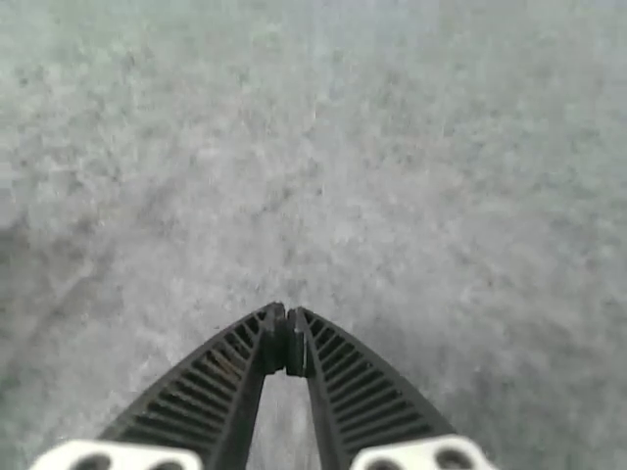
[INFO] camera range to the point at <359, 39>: 28.8cm
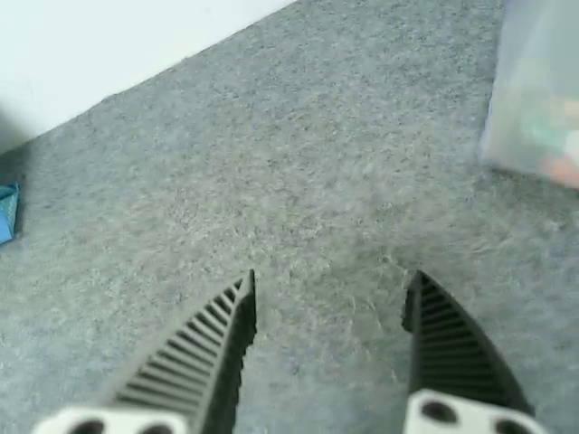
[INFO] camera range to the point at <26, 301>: 34.2cm
